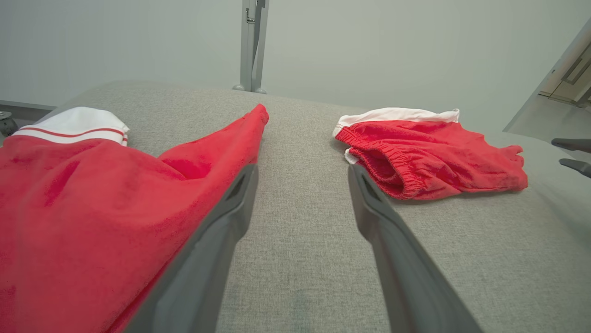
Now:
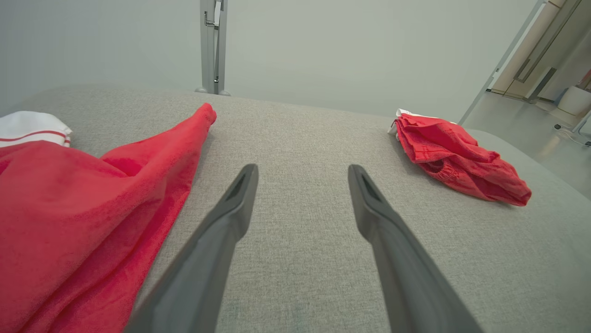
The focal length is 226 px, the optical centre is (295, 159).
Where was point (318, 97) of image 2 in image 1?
[355, 96]
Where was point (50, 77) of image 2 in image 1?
[98, 71]
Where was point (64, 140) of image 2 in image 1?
[122, 138]
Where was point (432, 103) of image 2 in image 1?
[479, 105]
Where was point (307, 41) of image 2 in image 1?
[348, 38]
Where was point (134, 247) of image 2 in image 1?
hidden
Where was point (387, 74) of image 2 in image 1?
[431, 73]
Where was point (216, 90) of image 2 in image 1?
[252, 88]
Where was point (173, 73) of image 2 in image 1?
[212, 70]
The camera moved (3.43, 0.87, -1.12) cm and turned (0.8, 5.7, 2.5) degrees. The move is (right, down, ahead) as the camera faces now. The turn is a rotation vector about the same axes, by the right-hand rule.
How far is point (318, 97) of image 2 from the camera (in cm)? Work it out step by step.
Match in image 1: (355, 96)
Lens distortion: small
Corrected for the turn = (355, 96) rotated by (-0.8, -5.7, -2.5) degrees = (329, 99)
Disparity in x = 329 − 318 = 11 px
Pixels from centre = 329 − 295 = 34 px
Depth = (focal length × move right − pixels from centre × move ahead) ÷ disparity = (226 × 3.43 − 34 × (-1.12)) ÷ 11 = (775.18 − (-38.08)) ÷ 11 = 813.26 ÷ 11 = 73.9 cm
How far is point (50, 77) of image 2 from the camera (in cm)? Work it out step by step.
Match in image 1: (98, 71)
Lens distortion: too large to triangulate
Depth ≈ 57.9 cm
